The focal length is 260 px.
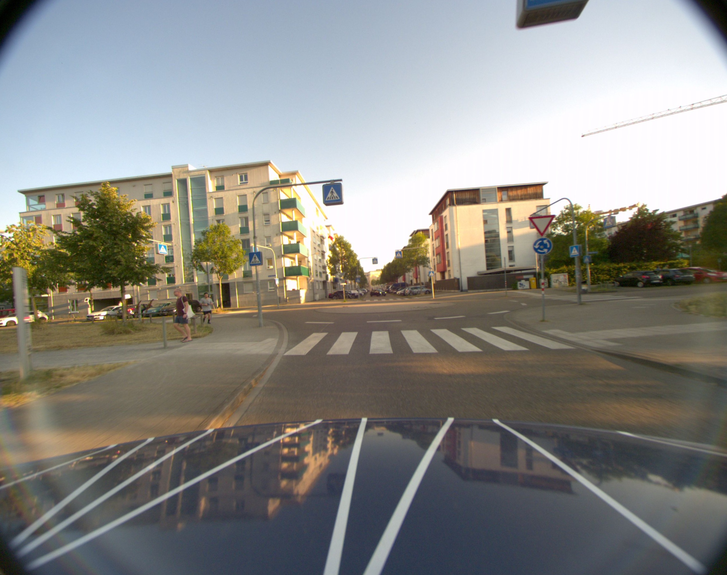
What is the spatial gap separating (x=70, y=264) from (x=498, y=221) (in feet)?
140

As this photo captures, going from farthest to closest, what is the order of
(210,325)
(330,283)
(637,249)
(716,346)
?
(330,283)
(637,249)
(210,325)
(716,346)

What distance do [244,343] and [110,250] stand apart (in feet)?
27.2

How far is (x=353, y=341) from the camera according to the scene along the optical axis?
25.8 feet

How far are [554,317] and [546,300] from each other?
9.80 m

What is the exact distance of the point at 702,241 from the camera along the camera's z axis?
78.6 feet

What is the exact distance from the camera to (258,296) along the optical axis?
108ft

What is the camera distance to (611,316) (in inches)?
381

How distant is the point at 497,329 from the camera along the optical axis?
906 centimetres

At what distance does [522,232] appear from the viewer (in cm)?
3679

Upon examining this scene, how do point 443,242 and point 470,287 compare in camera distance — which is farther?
point 443,242

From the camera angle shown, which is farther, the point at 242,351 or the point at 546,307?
the point at 546,307

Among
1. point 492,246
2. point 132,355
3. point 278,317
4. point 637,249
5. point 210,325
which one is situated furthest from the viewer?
point 492,246

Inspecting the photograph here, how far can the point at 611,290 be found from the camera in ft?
71.2

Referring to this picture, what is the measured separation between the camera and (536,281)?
29.1 meters

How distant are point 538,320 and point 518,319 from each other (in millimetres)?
739

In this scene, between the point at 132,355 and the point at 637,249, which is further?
the point at 637,249

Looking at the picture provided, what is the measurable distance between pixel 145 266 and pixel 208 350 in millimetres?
7229

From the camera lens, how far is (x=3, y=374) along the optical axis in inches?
250

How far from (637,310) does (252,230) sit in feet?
115

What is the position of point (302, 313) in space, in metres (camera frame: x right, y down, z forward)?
(-4.51, 1.67, 18.44)

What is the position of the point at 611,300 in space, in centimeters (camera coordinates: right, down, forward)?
(1569, 63, 1628)

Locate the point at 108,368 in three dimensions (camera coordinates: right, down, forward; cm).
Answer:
(-616, 187, 612)
